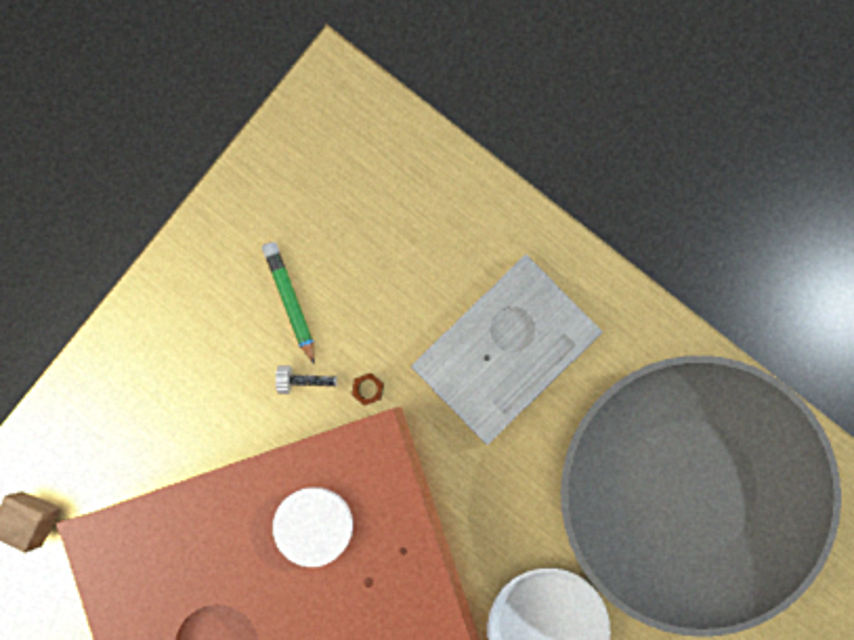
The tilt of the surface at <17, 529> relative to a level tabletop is 0 degrees.
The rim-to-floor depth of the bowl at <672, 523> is 4.3 centimetres.
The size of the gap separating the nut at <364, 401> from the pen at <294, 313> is 2.9 centimetres.
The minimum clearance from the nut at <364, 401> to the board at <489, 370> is 2.1 centimetres.
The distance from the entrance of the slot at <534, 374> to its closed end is 0.3 centimetres.
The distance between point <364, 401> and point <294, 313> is 7.4 centimetres.
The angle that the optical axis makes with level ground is 85 degrees.
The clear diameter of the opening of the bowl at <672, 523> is 16.3 centimetres.
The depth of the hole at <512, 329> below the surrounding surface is 0.5 centimetres.
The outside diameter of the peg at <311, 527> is 4.6 centimetres.
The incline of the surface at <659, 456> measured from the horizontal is 0 degrees.
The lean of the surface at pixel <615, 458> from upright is 61 degrees.
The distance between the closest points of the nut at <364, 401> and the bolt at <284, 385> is 1.1 centimetres.
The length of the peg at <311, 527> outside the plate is 1.1 centimetres.
